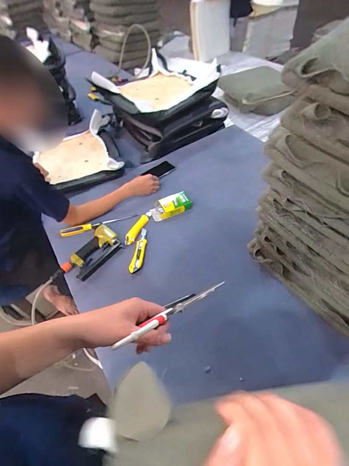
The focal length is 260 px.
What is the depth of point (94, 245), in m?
0.92
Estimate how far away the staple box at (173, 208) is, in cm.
105.3
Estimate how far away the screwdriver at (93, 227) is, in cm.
103.0
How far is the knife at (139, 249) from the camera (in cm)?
93.5
